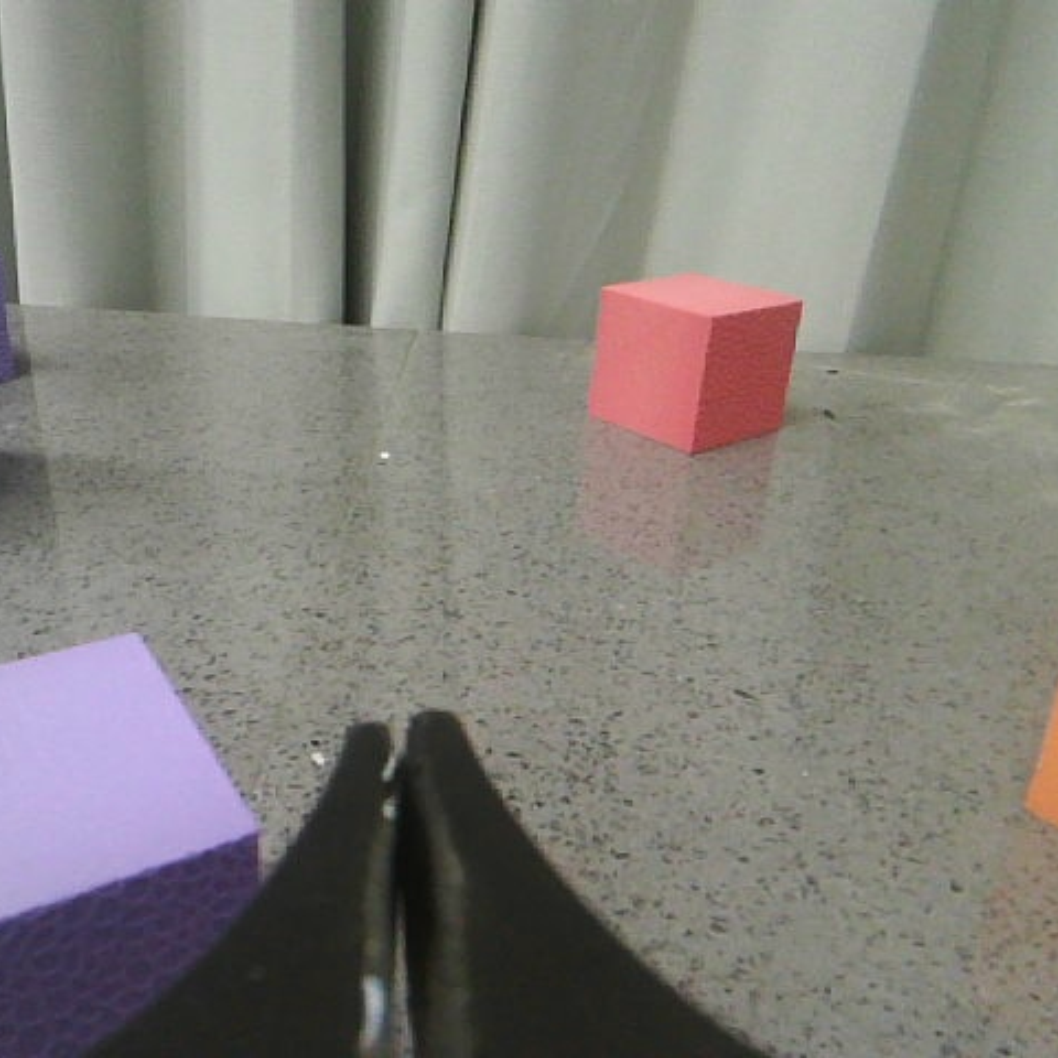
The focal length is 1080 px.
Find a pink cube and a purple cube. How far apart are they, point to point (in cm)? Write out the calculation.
Pink cube: pixel (695, 347), depth: about 44.5 cm
Purple cube: pixel (7, 847), depth: about 14.9 cm
Offset across the image: about 20.6 cm
Depth offset = 44.5 - 14.9 = 29.6 cm
Straight-line distance = sqrt(offset across the image^2 + depth offset^2) = sqrt(20.6^2 + 29.6^2) = 36.1 cm
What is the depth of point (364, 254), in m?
0.639
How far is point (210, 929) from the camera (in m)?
0.155
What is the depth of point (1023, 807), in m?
0.257
